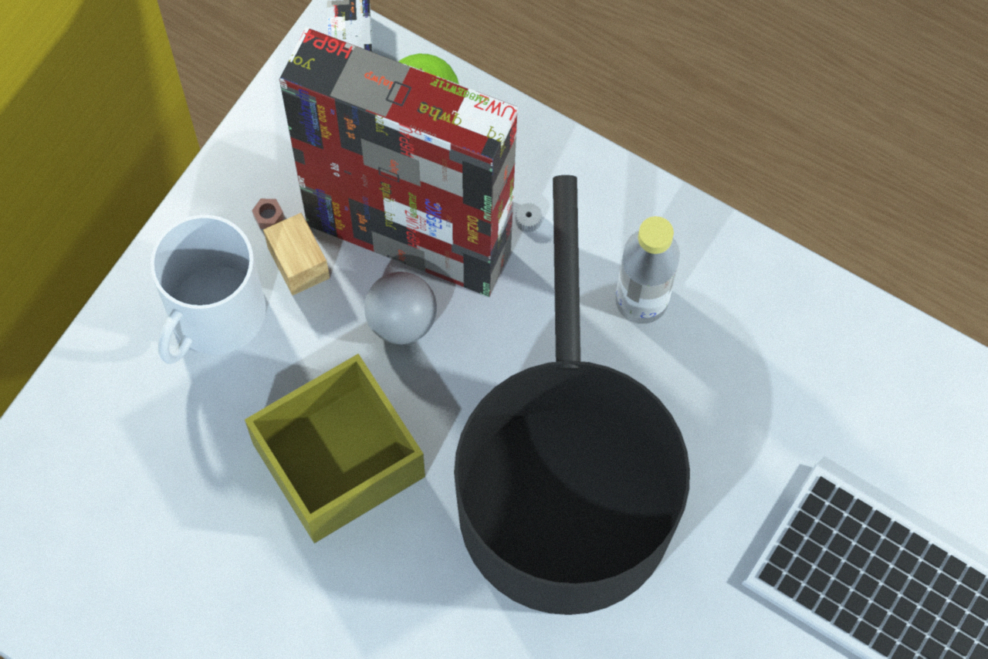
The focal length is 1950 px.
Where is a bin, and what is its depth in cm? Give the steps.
Position in the image: (336, 447)
Opposite edges: (301, 387), (373, 507)
Apparent size = √((373 - 301)² + (507 - 387)²) = 140 px
Actual size ≈ 12.5 cm
Depth = focal length × actual size / apparent size = 1950 × 12.5 / 140 = 174.1 cm
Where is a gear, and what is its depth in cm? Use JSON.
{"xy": [528, 217], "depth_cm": 186.1}
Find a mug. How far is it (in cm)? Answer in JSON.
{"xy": [207, 277], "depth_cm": 183.1}
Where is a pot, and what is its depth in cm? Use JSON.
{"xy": [570, 466], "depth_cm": 176.8}
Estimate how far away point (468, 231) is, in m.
1.710
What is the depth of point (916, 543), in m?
1.732
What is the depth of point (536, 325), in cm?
182.2
